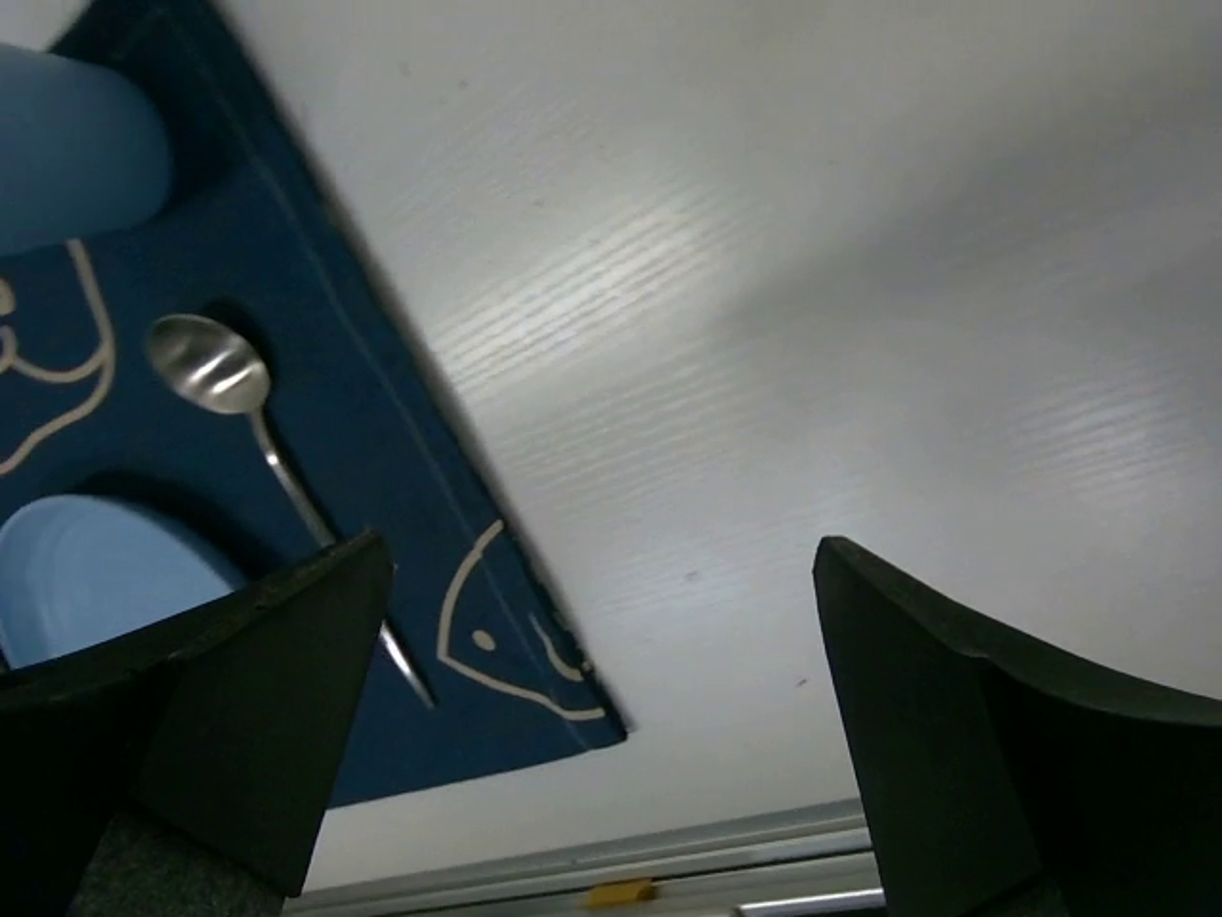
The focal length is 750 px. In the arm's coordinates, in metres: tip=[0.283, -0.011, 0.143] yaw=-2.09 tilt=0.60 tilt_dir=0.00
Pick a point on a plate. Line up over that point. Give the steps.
Plate: pixel (96, 568)
Going straight down, the gripper lands at: (733, 383)
Error right in the image ~ -0.339 m
Error up in the image ~ -0.130 m
Image right, in the arm's axes = (cos(yaw), sin(yaw)) = (cos(-2.09), sin(-2.09)) = (-0.496, -0.868)
Image up, in the arm's axes = (-sin(yaw), cos(yaw)) = (0.868, -0.496)
Move = error right * image right + error up * image up = -0.339 * (-0.496, -0.868) + (-0.130) * (0.868, -0.496) = (0.055, 0.359) m
Target = tip + move = (0.283, -0.011) + (0.055, 0.359) = (0.338, 0.348) m
Distance to move = sqrt(0.055**2 + 0.359**2) = 0.363 m
Lined up before the move (within 0.02 m)? 0.363 >= 0.02, so no
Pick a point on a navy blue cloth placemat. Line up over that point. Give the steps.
Navy blue cloth placemat: pixel (249, 249)
Going straight down, the gripper lands at: (733, 383)
Error right in the image ~ -0.200 m
Error up in the image ~ 0.041 m
Image right, in the arm's axes = (cos(yaw), sin(yaw)) = (cos(-2.09), sin(-2.09)) = (-0.496, -0.868)
Image up, in the arm's axes = (-sin(yaw), cos(yaw)) = (0.868, -0.496)
Move = error right * image right + error up * image up = -0.200 * (-0.496, -0.868) + 0.041 * (0.868, -0.496) = (0.135, 0.153) m
Target = tip + move = (0.283, -0.011) + (0.135, 0.153) = (0.418, 0.142) m
Distance to move = sqrt(0.135**2 + 0.153**2) = 0.204 m
Lined up before the move (within 0.02 m)? 0.204 >= 0.02, so no
